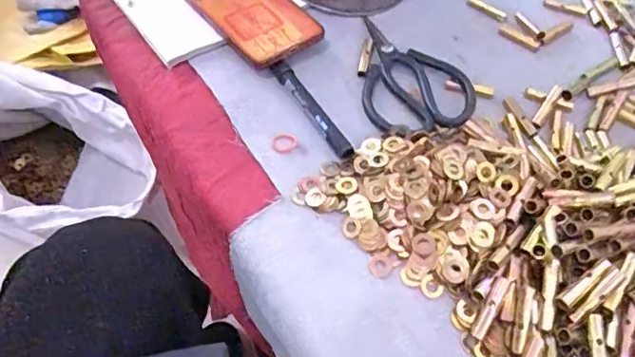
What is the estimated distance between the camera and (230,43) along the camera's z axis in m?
0.484

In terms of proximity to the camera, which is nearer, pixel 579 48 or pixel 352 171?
pixel 352 171

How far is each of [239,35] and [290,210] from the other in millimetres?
174

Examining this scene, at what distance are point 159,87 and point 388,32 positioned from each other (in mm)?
218

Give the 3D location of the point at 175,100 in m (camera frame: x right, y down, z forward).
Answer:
(-0.127, -0.070, 0.481)

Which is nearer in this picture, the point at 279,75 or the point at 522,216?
the point at 522,216

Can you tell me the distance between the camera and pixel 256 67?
47.6 centimetres

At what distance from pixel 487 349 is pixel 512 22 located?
1.071 feet

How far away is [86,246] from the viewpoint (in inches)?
13.89

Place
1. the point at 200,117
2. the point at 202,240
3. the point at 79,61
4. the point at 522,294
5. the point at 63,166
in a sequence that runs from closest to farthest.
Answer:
the point at 522,294, the point at 200,117, the point at 202,240, the point at 79,61, the point at 63,166

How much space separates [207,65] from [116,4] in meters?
0.099

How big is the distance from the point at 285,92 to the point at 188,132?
9.0 cm

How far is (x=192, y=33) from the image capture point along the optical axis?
1.577 feet

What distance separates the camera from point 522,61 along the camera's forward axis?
50.0 centimetres

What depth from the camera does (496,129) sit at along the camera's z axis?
451mm

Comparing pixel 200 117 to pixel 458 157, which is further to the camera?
pixel 200 117

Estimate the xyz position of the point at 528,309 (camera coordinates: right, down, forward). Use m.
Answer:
(0.137, 0.085, 0.350)

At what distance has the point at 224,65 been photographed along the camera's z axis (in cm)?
48.3

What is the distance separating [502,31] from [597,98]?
0.110m

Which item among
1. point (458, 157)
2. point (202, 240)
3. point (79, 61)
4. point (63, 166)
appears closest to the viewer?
point (458, 157)

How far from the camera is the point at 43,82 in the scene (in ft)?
2.112

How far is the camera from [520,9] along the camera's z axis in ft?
1.765

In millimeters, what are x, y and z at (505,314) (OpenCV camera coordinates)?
(123, 89, 353)
